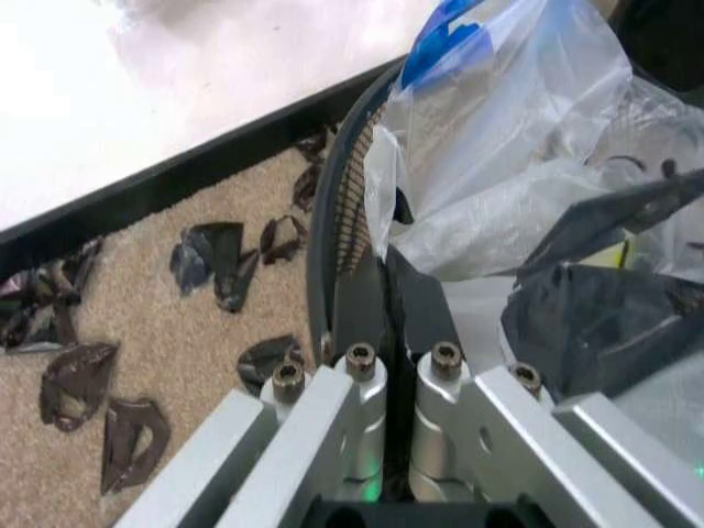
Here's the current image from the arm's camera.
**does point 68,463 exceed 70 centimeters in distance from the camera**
no

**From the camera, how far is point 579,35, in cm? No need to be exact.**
Somewhere near 20 centimeters.

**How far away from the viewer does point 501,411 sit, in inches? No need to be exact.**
The camera is 3 inches from point 501,411.

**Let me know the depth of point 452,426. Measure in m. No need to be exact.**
It's about 0.08 meters away.

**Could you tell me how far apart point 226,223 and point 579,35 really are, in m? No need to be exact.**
Close to 0.38 meters.

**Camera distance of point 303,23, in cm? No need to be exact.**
I'd estimate 41 centimeters.

